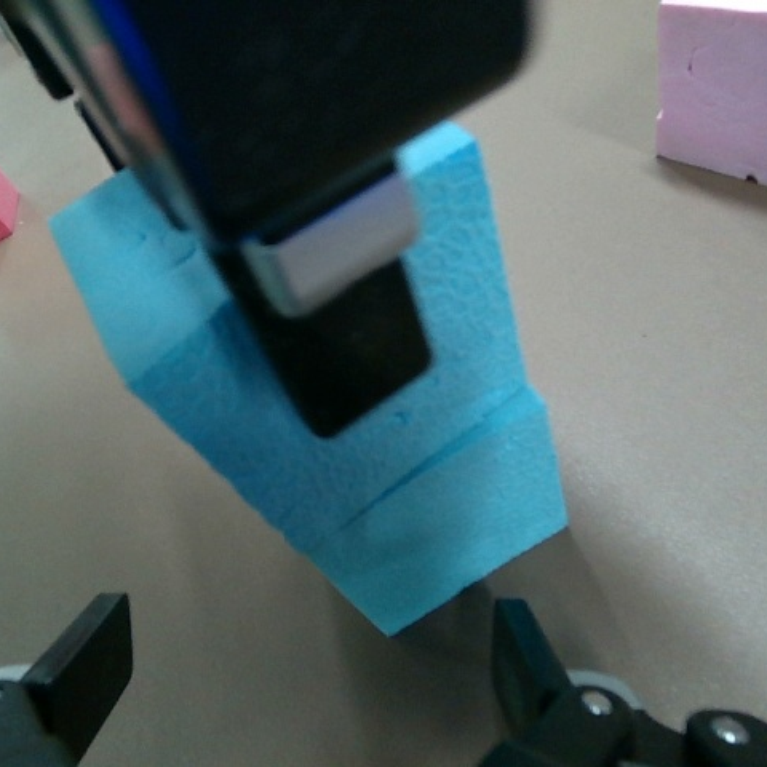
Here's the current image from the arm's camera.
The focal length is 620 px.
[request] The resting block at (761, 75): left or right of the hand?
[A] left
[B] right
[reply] B
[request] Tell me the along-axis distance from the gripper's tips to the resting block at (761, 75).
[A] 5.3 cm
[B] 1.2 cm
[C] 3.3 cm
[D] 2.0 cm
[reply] A
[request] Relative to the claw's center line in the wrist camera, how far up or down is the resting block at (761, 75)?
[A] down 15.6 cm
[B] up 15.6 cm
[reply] B
